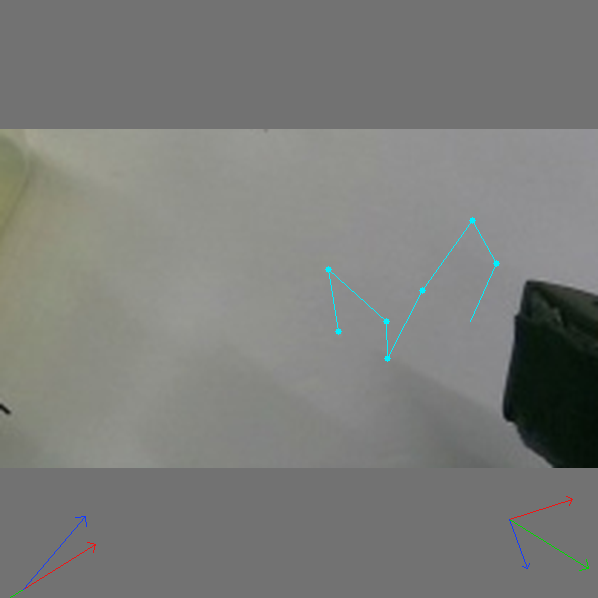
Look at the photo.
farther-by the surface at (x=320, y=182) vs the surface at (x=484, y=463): 2.8 centimetres.
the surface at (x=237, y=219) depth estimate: 14.7 centimetres.
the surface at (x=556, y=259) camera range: 14.1 centimetres.
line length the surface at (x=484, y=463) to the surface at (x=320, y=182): 7.1 centimetres.
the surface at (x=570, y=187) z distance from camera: 14.9 centimetres.
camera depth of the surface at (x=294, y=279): 14.0 centimetres.
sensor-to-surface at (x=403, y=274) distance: 14.0 centimetres.
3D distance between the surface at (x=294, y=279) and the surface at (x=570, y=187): 6.4 centimetres.
